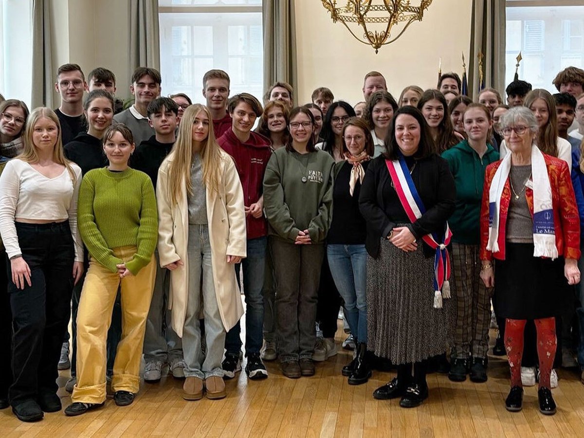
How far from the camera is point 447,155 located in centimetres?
386

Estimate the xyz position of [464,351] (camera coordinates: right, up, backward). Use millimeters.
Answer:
(963, -740, -3965)

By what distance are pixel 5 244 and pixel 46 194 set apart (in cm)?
29

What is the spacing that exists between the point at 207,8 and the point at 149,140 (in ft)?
16.7

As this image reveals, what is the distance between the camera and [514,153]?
3.45 m

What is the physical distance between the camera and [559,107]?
4.23m

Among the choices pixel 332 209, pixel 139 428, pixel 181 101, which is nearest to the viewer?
pixel 139 428

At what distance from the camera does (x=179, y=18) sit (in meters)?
8.55

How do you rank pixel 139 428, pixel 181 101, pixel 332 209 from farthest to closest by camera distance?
pixel 181 101
pixel 332 209
pixel 139 428

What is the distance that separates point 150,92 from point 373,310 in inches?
73.3

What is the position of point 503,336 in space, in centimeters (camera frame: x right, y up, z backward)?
(120, -66, -399)

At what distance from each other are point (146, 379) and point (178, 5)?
19.0ft

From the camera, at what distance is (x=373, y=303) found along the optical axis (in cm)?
355

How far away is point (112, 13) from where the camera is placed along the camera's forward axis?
845 centimetres

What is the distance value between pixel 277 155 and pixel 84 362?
1.50 m

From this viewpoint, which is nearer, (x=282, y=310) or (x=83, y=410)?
(x=83, y=410)

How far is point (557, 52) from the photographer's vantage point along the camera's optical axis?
8203mm

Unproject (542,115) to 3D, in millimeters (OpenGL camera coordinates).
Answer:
(1362, 563, -3852)

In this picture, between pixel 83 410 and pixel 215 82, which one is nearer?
pixel 83 410

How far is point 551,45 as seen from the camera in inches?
324

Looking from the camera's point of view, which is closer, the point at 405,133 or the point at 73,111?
the point at 405,133

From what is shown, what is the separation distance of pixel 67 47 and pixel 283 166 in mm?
4661

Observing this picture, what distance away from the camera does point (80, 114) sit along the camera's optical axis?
4.19 metres
